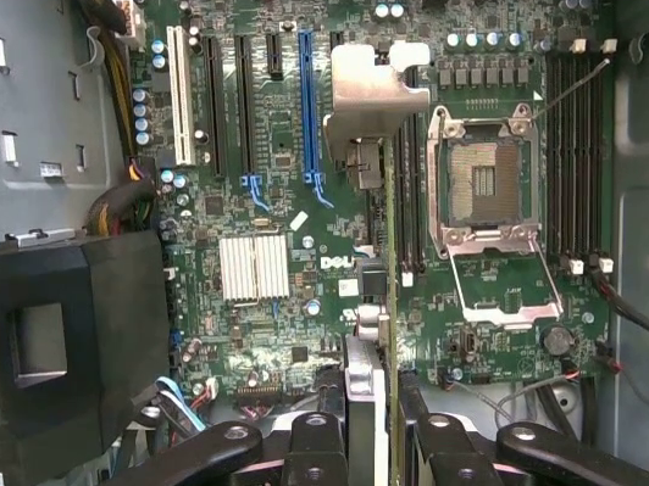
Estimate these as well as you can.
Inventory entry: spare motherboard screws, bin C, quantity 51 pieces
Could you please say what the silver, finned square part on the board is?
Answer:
A heatsink
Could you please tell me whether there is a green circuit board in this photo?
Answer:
Yes, there is.
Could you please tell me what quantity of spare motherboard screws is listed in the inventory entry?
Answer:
51 pieces
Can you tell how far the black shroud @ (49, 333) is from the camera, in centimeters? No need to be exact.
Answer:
20
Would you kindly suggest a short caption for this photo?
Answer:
Robot gripper working inside an open desktop computer
